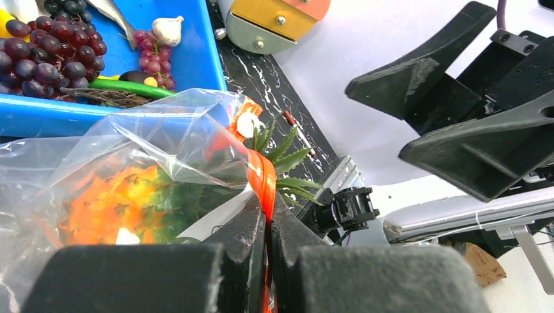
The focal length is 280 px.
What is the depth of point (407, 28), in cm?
66.2
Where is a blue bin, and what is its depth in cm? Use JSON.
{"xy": [191, 63], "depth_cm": 47.9}
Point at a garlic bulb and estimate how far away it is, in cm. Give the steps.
Pixel: (166, 26)
Edges: (151, 27), (180, 32)
Size in the image = sqrt((180 - 151)^2 + (32 - 27)^2) = 29 px
Real size ≈ 4.6 cm
Distance = focal length * real size / size in the image = 280 * 4.6 / 29 = 44.4 cm
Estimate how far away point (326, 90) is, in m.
0.82
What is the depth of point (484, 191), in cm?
18.9
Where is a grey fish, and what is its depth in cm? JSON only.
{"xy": [112, 14], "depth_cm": 47.0}
